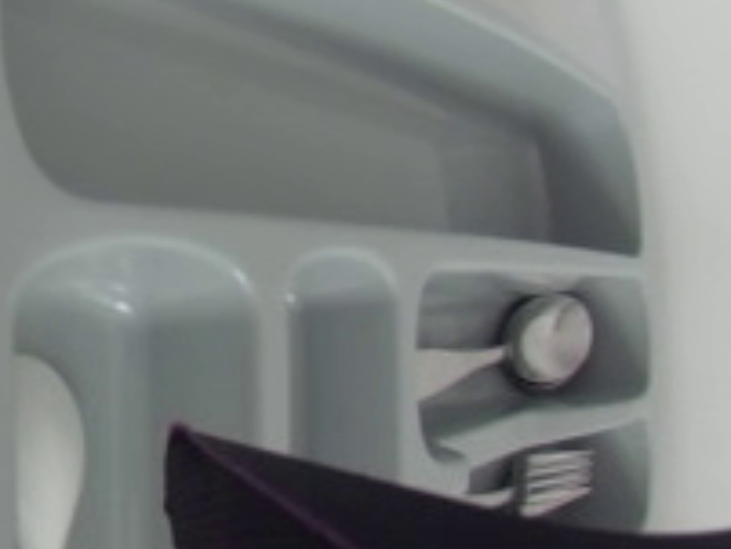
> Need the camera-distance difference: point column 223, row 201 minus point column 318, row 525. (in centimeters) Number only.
14.7
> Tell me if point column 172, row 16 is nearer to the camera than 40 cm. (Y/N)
Y
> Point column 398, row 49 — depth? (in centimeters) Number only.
28.9
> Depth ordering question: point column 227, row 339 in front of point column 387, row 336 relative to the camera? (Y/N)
Y
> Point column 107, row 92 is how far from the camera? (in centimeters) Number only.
19.9
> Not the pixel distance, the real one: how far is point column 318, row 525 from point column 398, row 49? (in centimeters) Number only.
23.2
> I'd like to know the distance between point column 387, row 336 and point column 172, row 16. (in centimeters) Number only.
10.5
